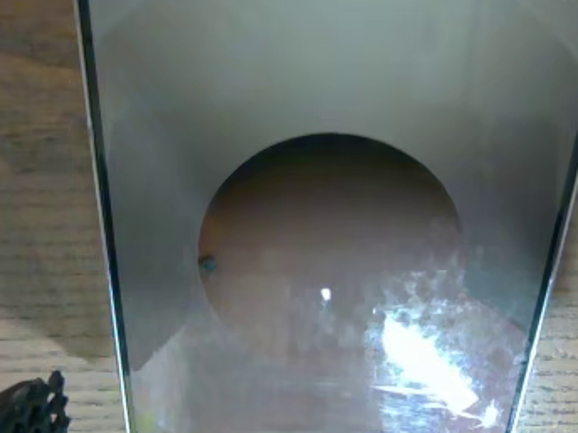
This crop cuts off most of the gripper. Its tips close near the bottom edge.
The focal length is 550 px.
sideways and up-down end effector shift to the phone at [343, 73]	0.1 cm right; 5.6 cm up
fingertips to the phone along approach axis	1.7 cm
